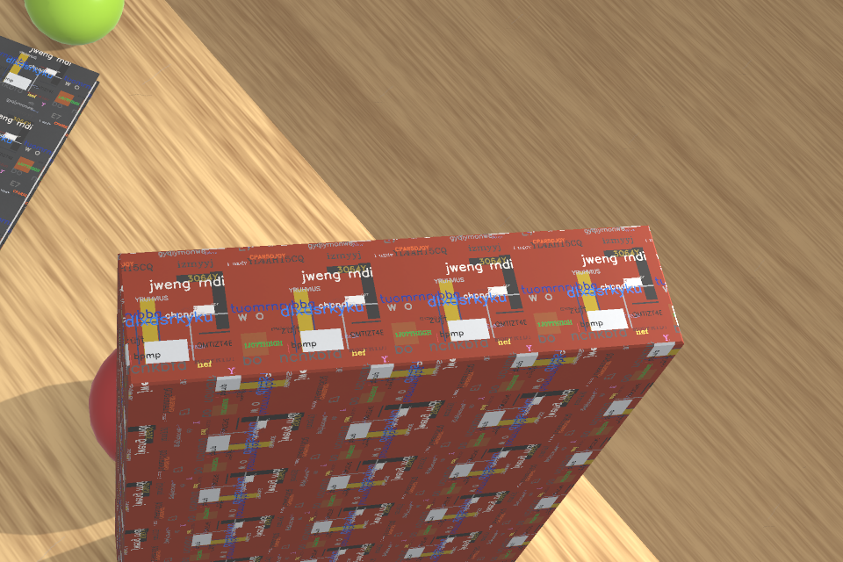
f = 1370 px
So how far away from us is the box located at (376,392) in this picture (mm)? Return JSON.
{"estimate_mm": 485}
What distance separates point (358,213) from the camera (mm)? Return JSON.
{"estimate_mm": 1963}
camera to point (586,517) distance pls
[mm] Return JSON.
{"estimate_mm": 765}
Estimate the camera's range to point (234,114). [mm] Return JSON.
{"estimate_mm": 856}
